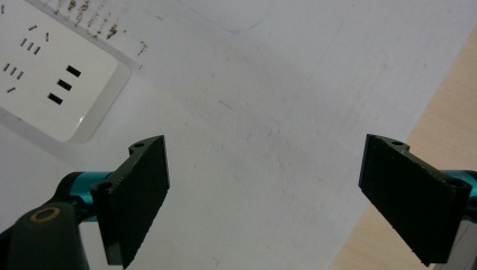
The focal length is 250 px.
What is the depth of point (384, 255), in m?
0.255
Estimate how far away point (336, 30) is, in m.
0.249
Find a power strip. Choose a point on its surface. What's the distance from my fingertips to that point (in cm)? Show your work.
Where the fingertips would meet: pixel (257, 149), depth: about 11.2 cm
Power strip: pixel (51, 84), depth: about 20.4 cm
Forward = object depth - fingertip depth = 20.4 - 11.2 = 9.2 cm
Right of the fingertips: about -16.6 cm
Down from the fingertips: about -4.8 cm
Total distance = sqrt(forward^2 + right^2 + down^2) = sqrt(9.2^2 + (-16.6)^2 + (-4.8)^2) = 19.6 cm
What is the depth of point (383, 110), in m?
0.251
